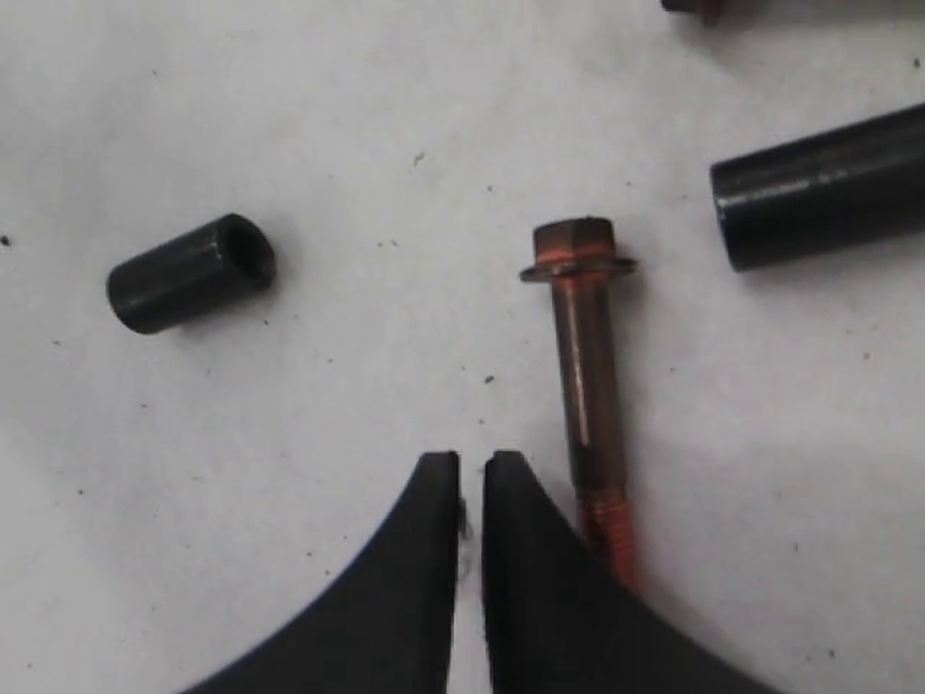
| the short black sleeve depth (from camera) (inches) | 6 |
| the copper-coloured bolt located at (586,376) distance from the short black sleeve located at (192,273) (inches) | 3 |
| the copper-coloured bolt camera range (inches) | 5 |
